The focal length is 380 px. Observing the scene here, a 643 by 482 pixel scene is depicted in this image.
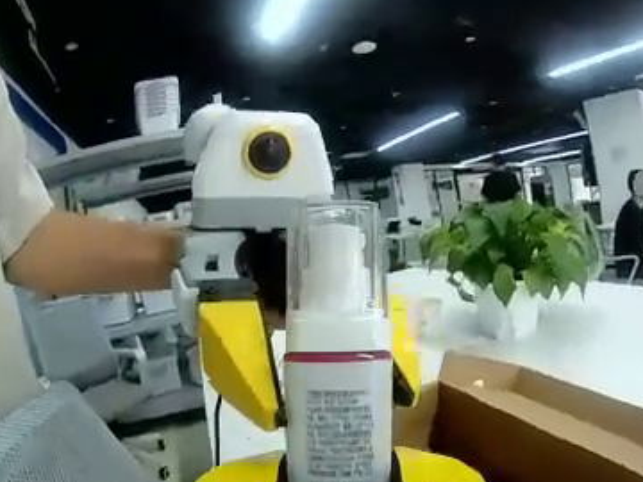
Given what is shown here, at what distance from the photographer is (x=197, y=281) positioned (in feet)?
0.471

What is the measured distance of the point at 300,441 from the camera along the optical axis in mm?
87

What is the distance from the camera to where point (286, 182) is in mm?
197

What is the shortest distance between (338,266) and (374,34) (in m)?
3.382

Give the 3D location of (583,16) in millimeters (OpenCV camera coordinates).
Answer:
(2348, -2201, 2402)

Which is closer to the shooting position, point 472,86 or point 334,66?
point 334,66

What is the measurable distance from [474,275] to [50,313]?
2.104 metres

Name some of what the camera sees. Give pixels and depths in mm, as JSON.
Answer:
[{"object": "white pump bottle", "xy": [338, 473], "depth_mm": 84}]

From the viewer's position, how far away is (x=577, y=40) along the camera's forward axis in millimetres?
2808

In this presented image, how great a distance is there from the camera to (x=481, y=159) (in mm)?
5570

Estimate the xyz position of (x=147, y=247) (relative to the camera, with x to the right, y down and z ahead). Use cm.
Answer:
(-13.9, 0.2, 28.0)

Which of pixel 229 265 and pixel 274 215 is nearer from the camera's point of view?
pixel 229 265

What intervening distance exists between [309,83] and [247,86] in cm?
62.9

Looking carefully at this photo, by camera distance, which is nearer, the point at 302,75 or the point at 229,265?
the point at 229,265

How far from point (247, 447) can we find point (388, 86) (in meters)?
4.044

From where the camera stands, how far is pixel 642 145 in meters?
3.622

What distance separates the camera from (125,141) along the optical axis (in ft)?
6.863

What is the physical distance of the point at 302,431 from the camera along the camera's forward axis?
88 millimetres
